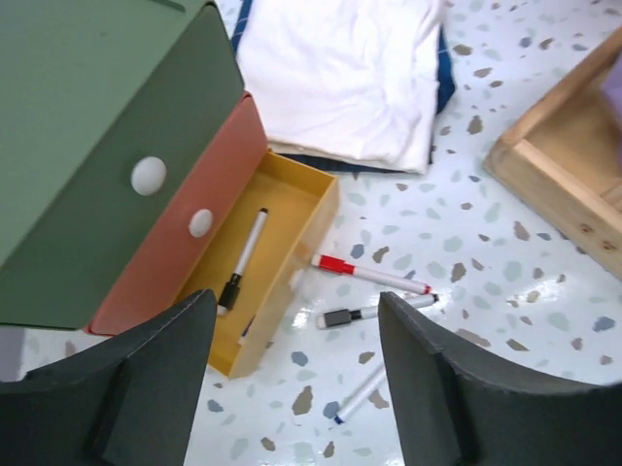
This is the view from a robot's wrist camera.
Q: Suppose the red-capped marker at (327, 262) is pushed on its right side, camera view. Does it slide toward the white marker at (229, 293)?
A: Yes.
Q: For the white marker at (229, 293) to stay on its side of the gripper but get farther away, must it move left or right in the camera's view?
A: Left.
